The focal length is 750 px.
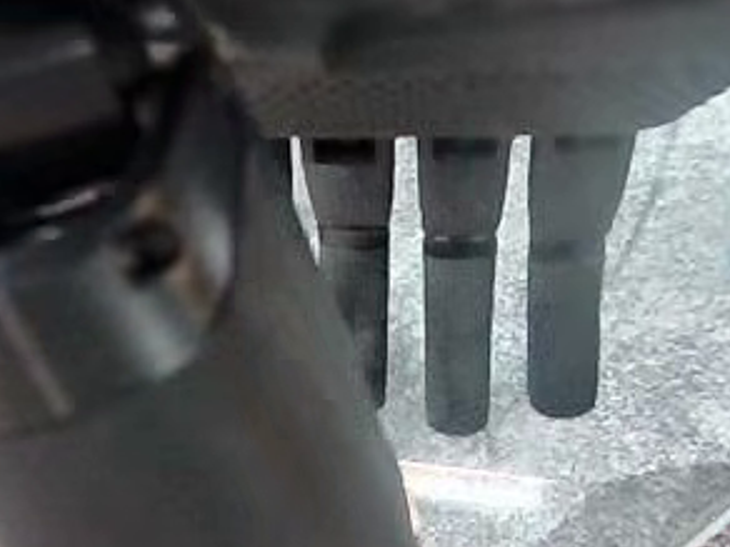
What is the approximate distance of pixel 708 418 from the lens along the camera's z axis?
0.54m

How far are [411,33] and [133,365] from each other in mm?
33

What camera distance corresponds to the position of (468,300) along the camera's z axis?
136 mm

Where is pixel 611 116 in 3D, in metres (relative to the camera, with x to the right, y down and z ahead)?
(0.023, -0.015, 0.072)

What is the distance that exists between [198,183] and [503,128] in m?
0.03

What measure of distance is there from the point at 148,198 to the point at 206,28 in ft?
0.05

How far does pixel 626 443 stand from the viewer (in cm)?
56.3

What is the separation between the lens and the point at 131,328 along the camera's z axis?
5.8 cm

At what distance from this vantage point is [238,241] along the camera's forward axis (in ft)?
0.21

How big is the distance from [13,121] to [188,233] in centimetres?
1.6

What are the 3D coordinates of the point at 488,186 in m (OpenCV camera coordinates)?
(0.019, -0.013, 0.118)

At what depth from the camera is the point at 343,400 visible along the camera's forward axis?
7.5 centimetres

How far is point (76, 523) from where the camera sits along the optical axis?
64 mm

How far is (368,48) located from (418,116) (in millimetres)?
15

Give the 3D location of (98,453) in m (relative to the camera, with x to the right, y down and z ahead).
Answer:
(-0.022, 0.015, 0.061)

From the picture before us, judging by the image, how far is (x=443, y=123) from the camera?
0.08 meters

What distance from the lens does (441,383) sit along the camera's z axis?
5.72 inches
